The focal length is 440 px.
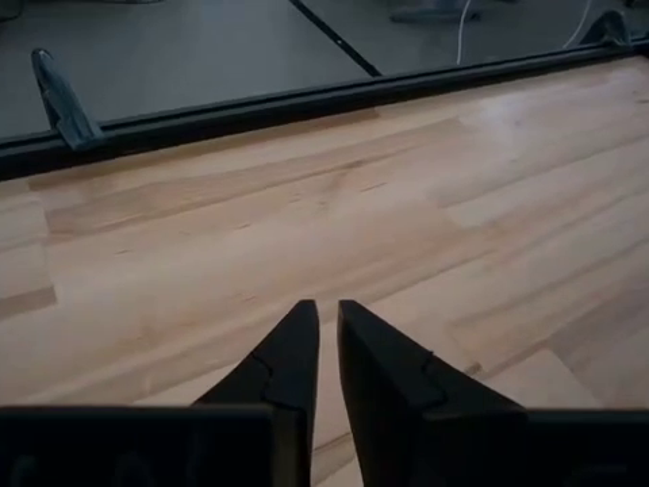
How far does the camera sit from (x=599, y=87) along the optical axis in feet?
1.841

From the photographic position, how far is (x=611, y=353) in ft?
0.948

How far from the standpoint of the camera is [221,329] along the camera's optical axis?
24.0 centimetres

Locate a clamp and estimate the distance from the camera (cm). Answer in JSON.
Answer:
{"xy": [58, 94], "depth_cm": 29.4}

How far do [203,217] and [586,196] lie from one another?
32.8 centimetres

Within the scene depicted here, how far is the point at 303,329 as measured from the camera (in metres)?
0.085

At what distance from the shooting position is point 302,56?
2471 mm

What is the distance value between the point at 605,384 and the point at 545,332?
0.042 meters

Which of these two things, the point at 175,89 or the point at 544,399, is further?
the point at 175,89

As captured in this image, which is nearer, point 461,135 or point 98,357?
point 98,357

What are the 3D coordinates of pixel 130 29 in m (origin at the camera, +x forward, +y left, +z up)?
(2.268, 1.040, 1.148)

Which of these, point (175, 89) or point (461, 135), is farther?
point (175, 89)

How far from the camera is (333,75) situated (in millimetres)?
2402

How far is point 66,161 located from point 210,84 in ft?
6.446

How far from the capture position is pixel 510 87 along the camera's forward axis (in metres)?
0.515

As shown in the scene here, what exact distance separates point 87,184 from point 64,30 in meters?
2.405

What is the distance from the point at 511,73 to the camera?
52.3 centimetres

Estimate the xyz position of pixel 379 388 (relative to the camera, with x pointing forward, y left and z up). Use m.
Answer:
(0.072, -0.009, -0.024)
